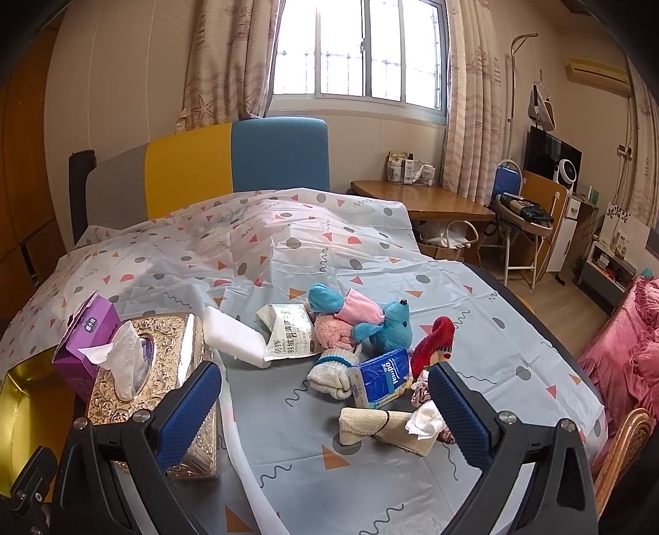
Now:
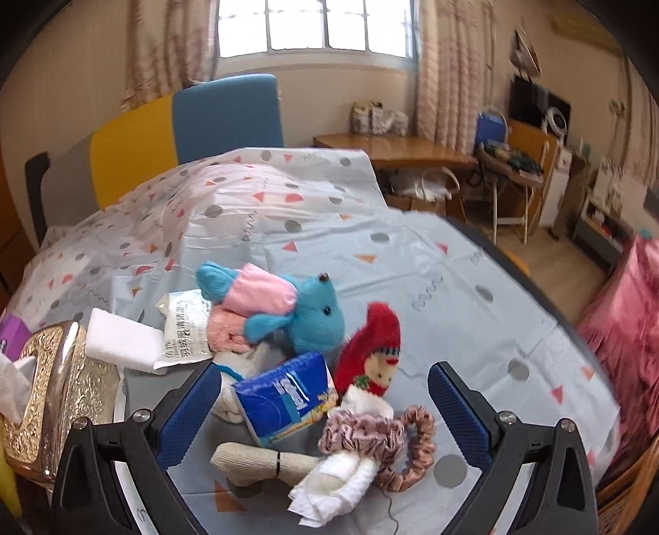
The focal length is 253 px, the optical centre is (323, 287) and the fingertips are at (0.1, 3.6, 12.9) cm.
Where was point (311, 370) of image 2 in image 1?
[401, 358]
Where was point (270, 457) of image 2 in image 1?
[382, 413]
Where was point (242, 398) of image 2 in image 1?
[363, 373]
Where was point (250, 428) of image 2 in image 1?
[362, 397]
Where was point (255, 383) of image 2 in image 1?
[370, 364]
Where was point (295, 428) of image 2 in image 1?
[389, 398]
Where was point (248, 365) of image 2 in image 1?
[355, 357]
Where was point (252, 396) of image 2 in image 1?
[369, 371]
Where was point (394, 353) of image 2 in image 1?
[448, 350]
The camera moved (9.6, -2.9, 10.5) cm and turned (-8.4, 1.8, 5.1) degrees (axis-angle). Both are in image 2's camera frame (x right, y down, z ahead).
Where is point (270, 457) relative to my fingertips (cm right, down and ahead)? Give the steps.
Same point in image 1: (382, 413)
Lens distortion: too large to triangulate
Depth ≈ 14.0 cm
Right of the camera ≈ -3.6 cm
Down from the camera ≈ 11.5 cm
Offset = (right, down, depth) − fingertips = (-3.6, 11.5, 14.0) − (0.1, 3.6, 12.9) = (-3.7, 7.9, 1.1) cm
Between the fingers? no
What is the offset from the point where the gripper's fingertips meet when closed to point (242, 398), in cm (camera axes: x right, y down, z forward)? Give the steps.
Same point in image 1: (363, 373)
Lens distortion: too large to triangulate
Depth ≈ 15.7 cm
Right of the camera ≈ -5.6 cm
Down from the camera ≈ 7.7 cm
Offset = (right, down, depth) − fingertips = (-5.6, 7.7, 15.7) − (0.1, 3.6, 12.9) = (-5.7, 4.1, 2.8) cm
Between the fingers? no
